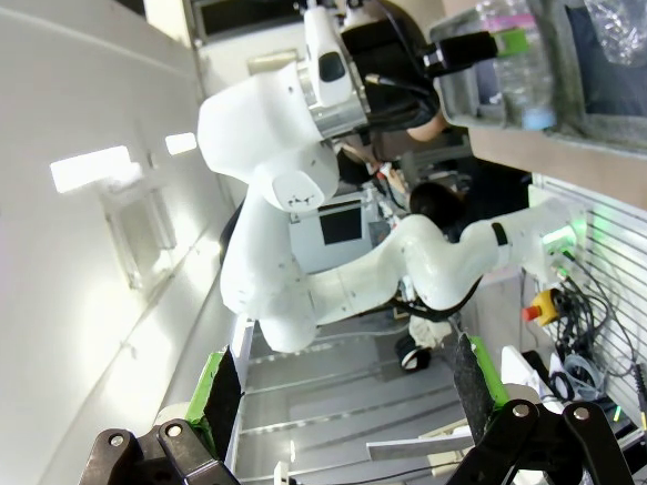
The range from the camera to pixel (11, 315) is five feet.
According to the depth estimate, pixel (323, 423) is thirteen feet from the camera.
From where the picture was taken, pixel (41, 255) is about six feet away.
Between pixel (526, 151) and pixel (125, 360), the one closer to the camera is pixel (526, 151).
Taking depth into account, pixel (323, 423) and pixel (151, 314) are seven feet apart.
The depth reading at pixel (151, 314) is nine feet.
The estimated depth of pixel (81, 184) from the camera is seven feet.
